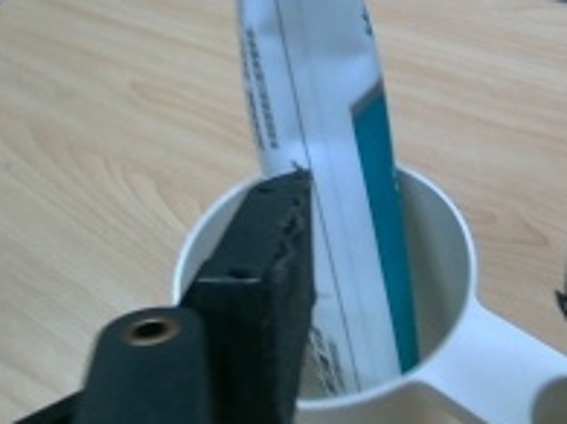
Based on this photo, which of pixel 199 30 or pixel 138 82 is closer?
pixel 138 82

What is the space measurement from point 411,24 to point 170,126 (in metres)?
0.16

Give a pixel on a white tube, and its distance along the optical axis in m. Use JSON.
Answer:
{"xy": [318, 106], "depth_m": 0.155}

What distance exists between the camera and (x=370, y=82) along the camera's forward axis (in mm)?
155

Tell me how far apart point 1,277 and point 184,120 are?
117 millimetres

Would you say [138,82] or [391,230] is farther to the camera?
[138,82]

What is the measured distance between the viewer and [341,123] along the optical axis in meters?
0.16

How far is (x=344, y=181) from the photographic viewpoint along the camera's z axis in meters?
0.16

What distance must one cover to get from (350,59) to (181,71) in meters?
0.25

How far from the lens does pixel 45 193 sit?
1.096 ft

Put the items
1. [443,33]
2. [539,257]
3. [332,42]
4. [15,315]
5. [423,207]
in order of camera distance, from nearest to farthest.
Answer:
[332,42]
[423,207]
[539,257]
[15,315]
[443,33]

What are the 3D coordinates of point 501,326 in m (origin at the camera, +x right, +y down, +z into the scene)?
(0.048, 0.025, 0.135)

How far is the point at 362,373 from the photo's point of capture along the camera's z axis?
0.18 meters

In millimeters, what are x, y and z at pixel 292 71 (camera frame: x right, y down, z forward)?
(3, -34, 152)

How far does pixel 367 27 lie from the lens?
0.15m

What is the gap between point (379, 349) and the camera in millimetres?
174

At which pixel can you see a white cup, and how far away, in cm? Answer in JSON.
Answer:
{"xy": [414, 399], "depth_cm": 14.0}

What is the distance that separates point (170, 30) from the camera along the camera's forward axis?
41.9cm

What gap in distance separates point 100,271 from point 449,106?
19.0cm
